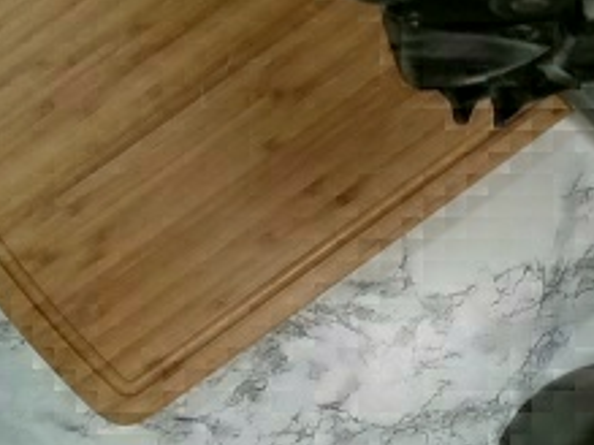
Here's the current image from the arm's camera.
In camera coordinates, the spot at pixel x=329, y=23 has a depth of 50cm.
distance from the spot at pixel x=473, y=245 to the spot at pixel x=302, y=128 is roughly 12cm
Measured in 3D, the distance from the spot at pixel x=329, y=23 to the spot at pixel x=307, y=340 is 19cm.
From the lens, the spot at pixel x=307, y=340 is about 50cm away.
As far as I can tell, the spot at pixel x=421, y=305 is 50cm from the camera.
